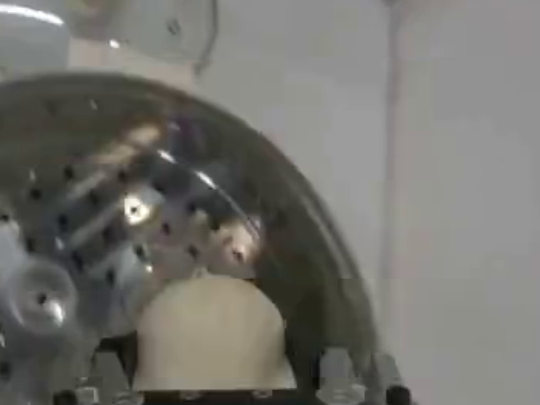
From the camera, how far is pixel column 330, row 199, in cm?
60.1 cm
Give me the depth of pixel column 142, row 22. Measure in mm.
550 mm
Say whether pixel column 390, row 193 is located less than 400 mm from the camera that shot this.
No
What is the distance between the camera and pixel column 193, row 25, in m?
0.582 m
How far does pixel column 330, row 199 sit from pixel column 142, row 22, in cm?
29.2 cm
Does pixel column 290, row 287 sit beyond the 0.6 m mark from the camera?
No
